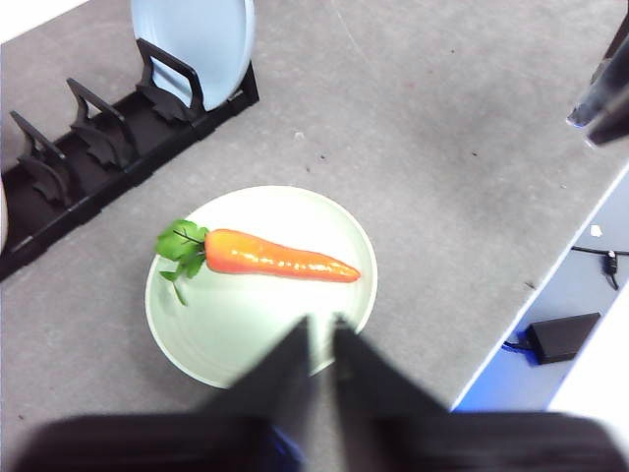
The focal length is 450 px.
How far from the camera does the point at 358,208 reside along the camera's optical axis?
0.457m

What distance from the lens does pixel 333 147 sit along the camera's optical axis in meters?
0.506

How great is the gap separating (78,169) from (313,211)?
0.900ft

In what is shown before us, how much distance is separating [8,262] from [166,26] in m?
0.316

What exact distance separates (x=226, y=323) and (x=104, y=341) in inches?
4.22

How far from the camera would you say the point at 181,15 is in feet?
1.714

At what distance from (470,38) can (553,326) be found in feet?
2.642

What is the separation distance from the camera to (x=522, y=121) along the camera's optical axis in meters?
0.511

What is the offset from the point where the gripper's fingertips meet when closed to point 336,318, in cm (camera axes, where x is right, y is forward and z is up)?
(1.3, 25.1, -4.3)

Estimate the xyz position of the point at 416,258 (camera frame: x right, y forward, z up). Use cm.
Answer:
(8.9, 42.0, -2.0)

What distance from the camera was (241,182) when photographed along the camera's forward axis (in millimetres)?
489

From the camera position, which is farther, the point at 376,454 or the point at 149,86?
the point at 149,86

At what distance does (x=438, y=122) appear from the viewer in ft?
1.698

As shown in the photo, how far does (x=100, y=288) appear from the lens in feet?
1.387

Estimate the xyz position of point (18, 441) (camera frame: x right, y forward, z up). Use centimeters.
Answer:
(-23.8, 34.9, -16.0)

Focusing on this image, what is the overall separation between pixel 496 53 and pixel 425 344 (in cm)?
41.3

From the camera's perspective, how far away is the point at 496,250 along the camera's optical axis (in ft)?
1.376

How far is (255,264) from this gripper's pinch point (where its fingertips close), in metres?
0.277

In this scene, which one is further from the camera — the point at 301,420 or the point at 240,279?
the point at 240,279

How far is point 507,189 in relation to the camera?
458 millimetres

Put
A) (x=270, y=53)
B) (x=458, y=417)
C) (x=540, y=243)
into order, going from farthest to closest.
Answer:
(x=270, y=53)
(x=540, y=243)
(x=458, y=417)

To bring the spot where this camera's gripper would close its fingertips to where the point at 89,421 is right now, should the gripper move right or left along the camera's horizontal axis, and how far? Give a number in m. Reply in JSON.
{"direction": "left", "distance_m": 0.029}

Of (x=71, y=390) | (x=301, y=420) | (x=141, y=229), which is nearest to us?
(x=301, y=420)

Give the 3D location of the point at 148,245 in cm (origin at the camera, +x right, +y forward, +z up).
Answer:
(-17.3, 44.8, -0.8)

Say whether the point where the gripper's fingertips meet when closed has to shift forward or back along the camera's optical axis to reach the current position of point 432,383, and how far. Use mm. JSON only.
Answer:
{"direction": "forward", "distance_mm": 222}

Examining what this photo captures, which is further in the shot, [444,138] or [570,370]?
[444,138]

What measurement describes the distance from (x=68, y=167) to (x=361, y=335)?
324 mm
